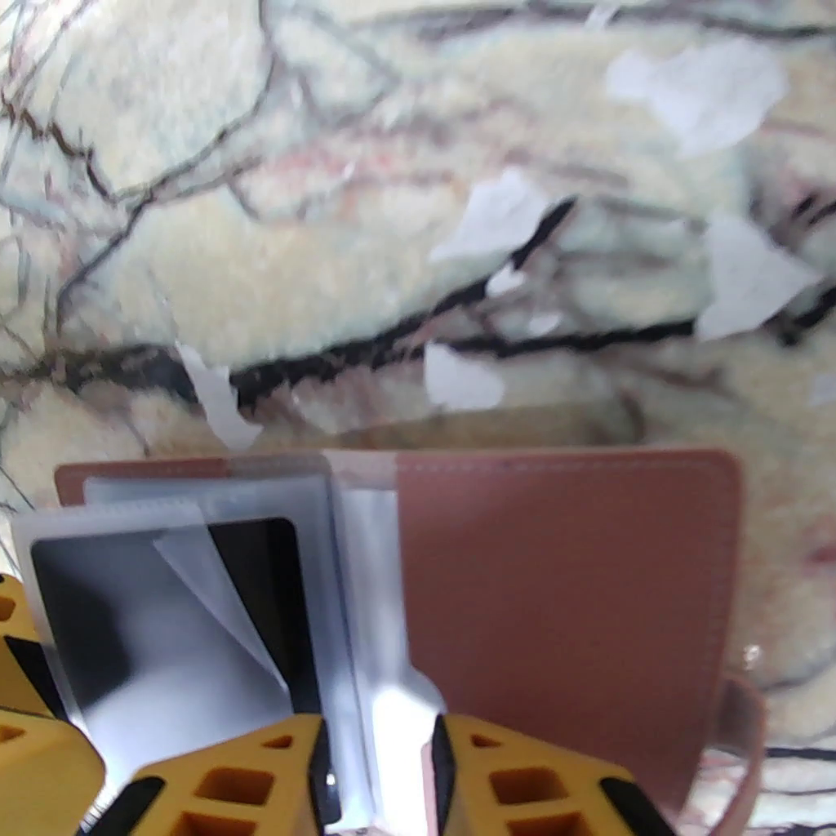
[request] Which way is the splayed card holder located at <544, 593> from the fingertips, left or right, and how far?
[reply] From here, 2.3 cm right.
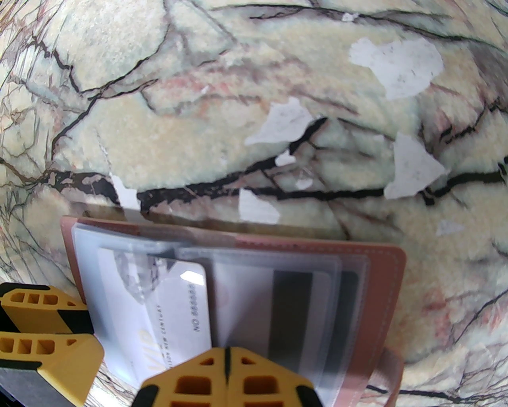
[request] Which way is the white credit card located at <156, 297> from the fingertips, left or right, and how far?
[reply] From here, 3.3 cm left.
